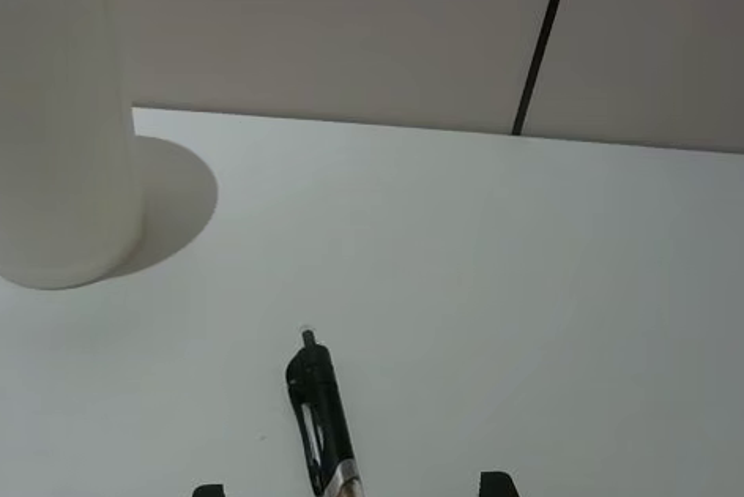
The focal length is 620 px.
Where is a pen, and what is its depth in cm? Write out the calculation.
Position in the image: (312, 384)
Edge pixels: (311, 480), (357, 469)
Size in the image = √((357 - 311)² + (480 - 469)²) = 47 px
Physical size ≈ 1.5 cm
Depth = focal length · physical size / size in the image = 620 · 1.5 / 47 = 19.8 cm
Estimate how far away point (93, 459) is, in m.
0.201
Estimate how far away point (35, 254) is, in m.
0.224
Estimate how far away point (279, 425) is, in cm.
21.1
